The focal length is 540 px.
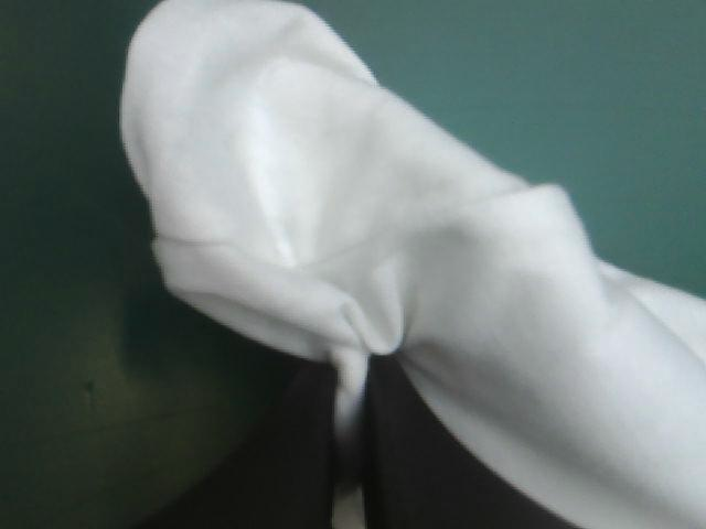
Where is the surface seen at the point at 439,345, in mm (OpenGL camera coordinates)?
(18, -22, -111)

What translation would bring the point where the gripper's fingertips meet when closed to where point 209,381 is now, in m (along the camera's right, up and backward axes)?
(-0.035, -0.003, -0.010)

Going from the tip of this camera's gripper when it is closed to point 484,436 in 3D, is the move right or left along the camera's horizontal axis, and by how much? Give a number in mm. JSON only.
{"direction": "right", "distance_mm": 27}

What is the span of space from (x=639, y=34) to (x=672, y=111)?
19 mm

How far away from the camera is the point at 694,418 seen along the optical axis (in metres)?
0.107

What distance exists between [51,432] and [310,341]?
0.231 feet

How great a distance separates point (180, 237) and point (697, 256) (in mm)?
117

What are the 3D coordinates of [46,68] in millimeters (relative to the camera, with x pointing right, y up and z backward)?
(-67, 37, -122)

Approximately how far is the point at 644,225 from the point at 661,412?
43 millimetres

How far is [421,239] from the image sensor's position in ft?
0.369

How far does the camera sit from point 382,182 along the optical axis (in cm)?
11.5

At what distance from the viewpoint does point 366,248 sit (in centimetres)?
11.5

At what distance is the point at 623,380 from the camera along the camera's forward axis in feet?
0.348

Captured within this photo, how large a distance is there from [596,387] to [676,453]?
20 millimetres

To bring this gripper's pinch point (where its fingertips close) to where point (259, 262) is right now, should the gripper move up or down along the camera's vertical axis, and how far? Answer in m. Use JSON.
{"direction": "up", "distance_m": 0.026}

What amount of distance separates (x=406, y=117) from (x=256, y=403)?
7.5 centimetres

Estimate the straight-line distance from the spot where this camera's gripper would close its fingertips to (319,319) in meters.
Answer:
0.021

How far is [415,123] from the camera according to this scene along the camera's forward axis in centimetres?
11.6

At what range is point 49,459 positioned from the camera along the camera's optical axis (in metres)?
0.131

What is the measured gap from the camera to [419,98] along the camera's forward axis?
123 millimetres

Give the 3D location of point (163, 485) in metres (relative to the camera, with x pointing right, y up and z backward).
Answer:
(-0.044, -0.060, -0.133)

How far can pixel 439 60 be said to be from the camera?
0.122 metres
